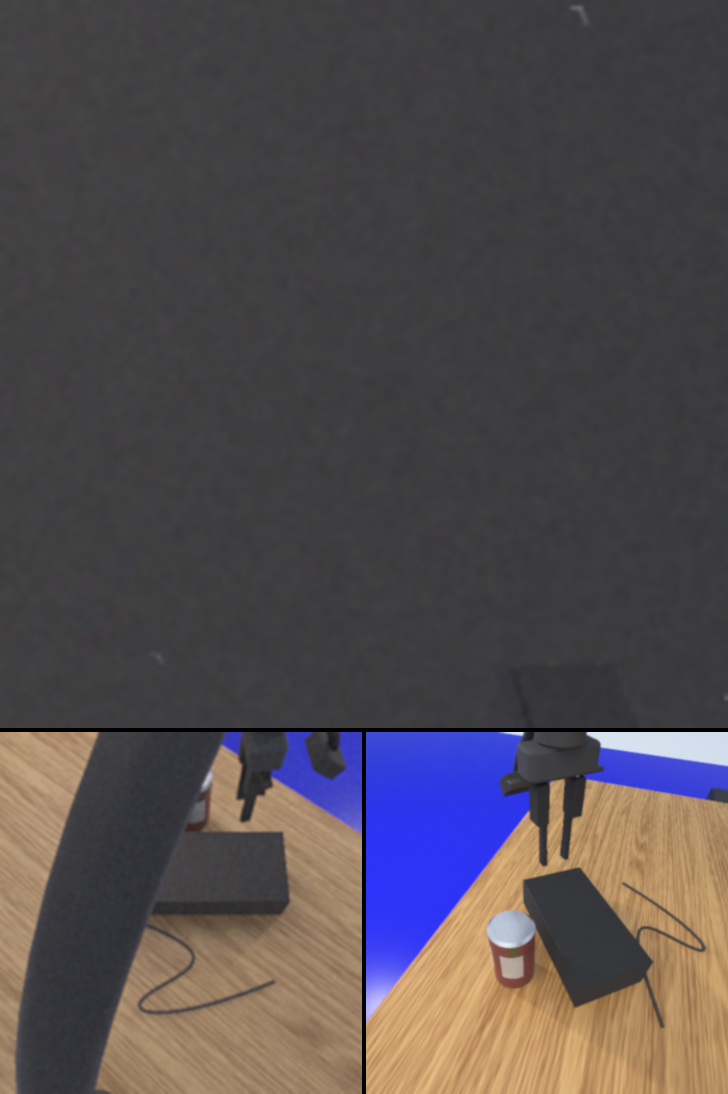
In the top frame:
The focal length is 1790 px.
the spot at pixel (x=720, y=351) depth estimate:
22.3 cm
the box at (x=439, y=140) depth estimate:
19.8 cm
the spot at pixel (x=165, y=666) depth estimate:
24.1 cm
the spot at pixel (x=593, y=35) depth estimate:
19.3 cm
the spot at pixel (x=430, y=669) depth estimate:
24.9 cm
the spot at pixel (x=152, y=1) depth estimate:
18.1 cm
